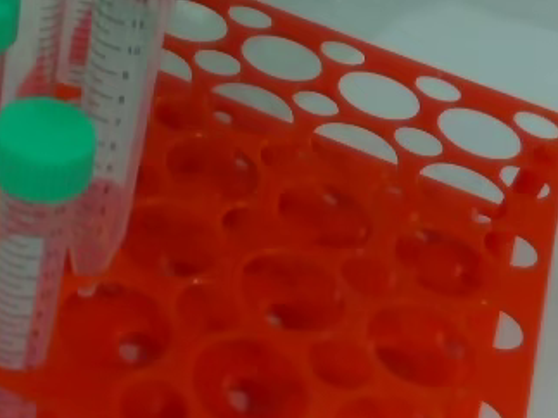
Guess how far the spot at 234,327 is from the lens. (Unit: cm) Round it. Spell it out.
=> Twenty-six centimetres
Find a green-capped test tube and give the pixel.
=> 118,31
